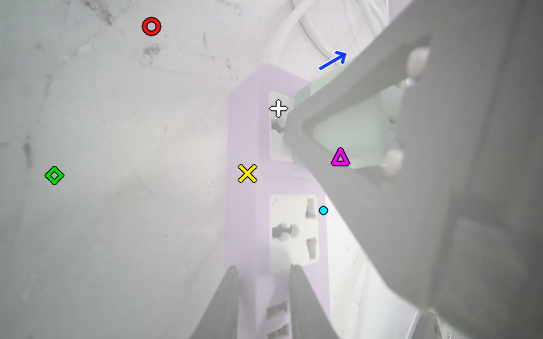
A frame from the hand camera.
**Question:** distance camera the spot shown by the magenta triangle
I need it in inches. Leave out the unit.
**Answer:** 3.2

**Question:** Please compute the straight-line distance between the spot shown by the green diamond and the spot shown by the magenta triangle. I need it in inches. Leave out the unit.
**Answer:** 4.4

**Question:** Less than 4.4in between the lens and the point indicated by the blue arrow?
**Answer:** no

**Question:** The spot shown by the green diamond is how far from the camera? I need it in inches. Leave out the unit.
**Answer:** 3.0

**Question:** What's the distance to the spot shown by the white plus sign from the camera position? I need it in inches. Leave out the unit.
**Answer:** 4.1

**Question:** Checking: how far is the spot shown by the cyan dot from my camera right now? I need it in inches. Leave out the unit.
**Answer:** 4.6

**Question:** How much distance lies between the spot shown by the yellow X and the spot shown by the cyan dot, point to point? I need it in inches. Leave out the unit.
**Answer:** 2.0

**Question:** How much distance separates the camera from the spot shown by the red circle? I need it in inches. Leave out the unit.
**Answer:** 3.9

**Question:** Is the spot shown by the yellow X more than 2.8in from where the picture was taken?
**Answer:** yes

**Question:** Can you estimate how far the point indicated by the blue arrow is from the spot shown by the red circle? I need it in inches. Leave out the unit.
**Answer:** 7.0

